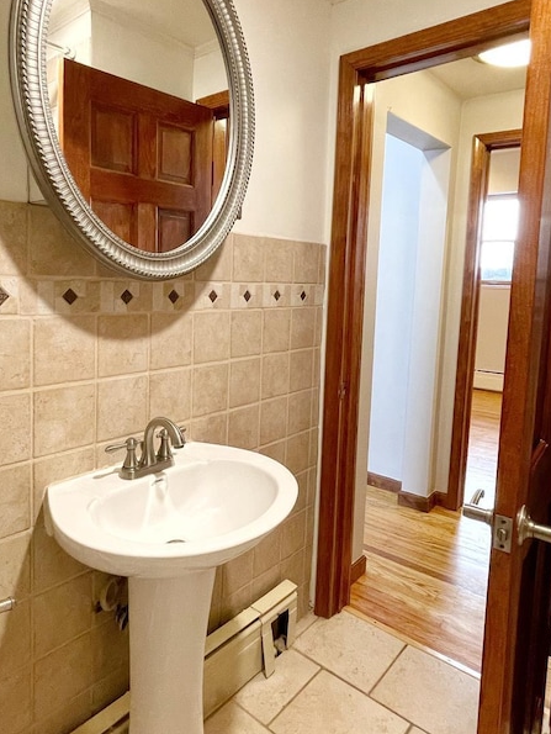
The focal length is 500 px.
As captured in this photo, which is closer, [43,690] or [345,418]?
[43,690]

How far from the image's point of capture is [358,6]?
1614 mm

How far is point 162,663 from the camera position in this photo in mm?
1072

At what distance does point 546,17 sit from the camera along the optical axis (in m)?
0.70

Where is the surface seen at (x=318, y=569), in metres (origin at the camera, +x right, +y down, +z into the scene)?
(0.15, 0.76, 1.96)

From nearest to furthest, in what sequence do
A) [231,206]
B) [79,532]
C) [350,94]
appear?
[79,532], [231,206], [350,94]

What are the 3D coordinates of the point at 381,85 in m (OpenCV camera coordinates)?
(0.44, -1.19, 2.07)

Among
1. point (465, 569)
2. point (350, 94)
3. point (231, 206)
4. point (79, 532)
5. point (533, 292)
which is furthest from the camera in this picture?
point (465, 569)

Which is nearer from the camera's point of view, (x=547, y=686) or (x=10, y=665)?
(x=10, y=665)

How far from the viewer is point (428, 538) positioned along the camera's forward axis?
104 inches

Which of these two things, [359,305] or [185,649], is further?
[359,305]

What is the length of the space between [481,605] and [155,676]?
1531mm

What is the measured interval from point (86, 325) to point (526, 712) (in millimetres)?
1307

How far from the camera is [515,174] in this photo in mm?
5551

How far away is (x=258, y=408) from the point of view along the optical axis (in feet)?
5.17

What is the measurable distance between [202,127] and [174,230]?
0.29m

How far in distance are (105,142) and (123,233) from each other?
196mm

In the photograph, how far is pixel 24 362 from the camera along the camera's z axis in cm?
95

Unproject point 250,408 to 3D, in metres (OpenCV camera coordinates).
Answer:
(-0.08, 0.13, 1.55)

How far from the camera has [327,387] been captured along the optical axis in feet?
6.10

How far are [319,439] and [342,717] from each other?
83cm

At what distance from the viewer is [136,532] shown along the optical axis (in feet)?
3.66

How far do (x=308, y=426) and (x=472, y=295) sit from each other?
148cm
